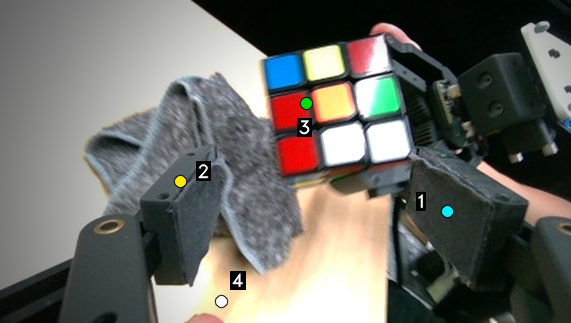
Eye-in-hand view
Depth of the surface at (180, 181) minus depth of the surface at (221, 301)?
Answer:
-105 millimeters.
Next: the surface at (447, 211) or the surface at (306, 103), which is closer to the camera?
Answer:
The surface at (447, 211).
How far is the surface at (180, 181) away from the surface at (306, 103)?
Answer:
76 millimeters.
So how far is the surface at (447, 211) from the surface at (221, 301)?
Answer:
151 millimeters.
